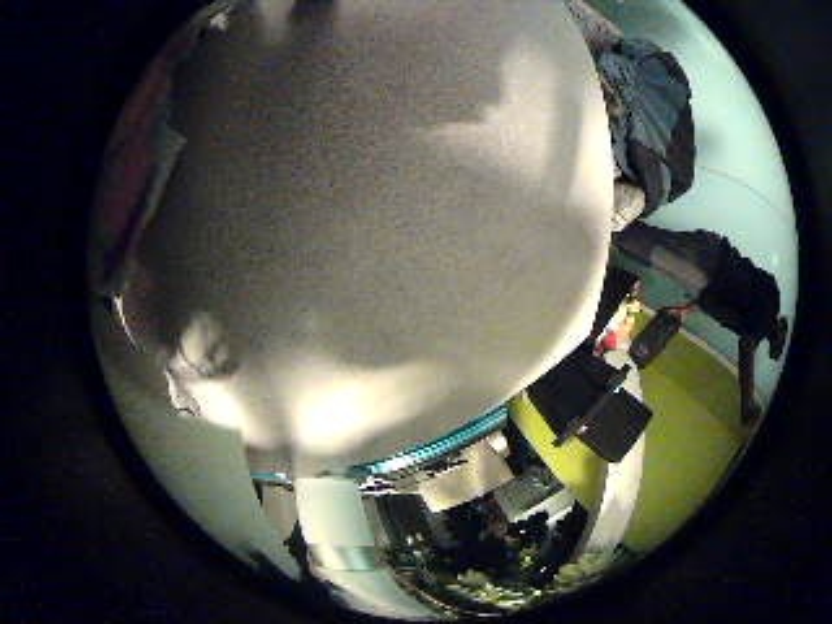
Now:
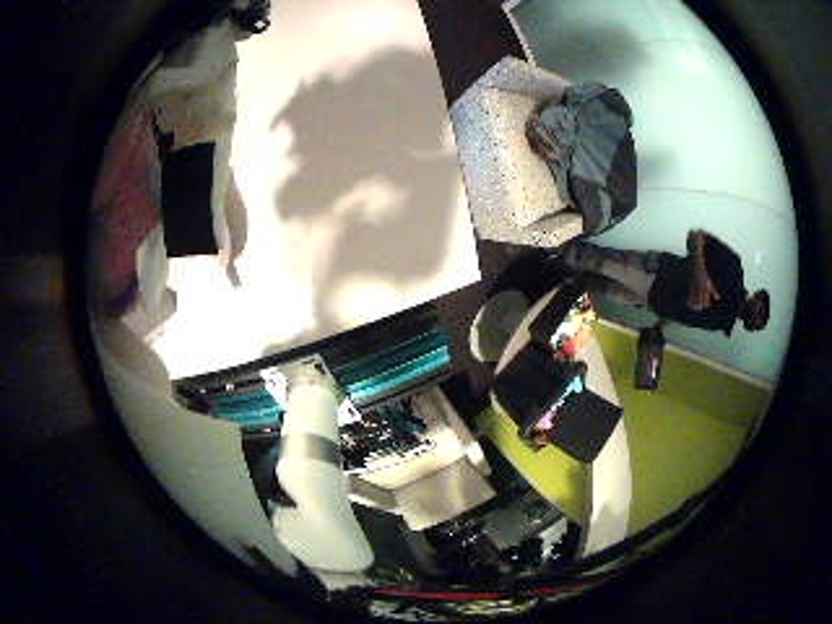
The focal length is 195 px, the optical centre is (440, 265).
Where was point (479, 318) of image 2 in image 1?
hidden
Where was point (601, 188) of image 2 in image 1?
[663, 161]
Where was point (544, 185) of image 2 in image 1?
[603, 147]
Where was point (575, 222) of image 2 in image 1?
[639, 199]
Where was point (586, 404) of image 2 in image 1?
[619, 405]
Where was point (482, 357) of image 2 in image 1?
hidden
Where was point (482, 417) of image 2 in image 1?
hidden
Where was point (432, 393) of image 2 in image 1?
hidden
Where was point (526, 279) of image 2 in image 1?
hidden
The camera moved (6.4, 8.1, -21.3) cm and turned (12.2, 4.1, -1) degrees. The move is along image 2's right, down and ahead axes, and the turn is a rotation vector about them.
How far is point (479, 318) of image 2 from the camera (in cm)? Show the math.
Same point in image 1: hidden, so can't triangulate
Depth by eye ≈ 136.6 cm
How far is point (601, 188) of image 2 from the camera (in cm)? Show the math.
Same point in image 1: (663, 161)
Lens distortion: too large to triangulate
Depth by eye ≈ 77.0 cm
